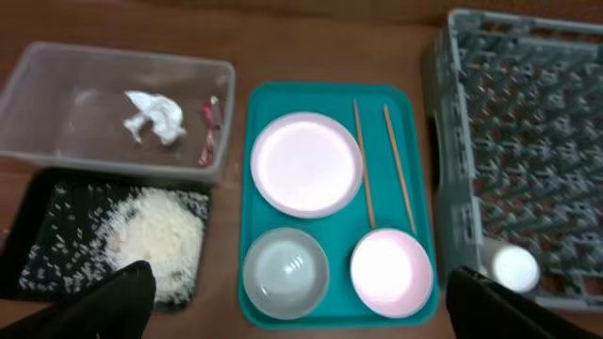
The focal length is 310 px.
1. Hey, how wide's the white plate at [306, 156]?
roughly 0.186 metres
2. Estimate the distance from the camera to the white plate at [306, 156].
roughly 0.532 metres
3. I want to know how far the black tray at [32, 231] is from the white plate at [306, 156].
roughly 0.435 metres
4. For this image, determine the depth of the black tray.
roughly 0.455 metres
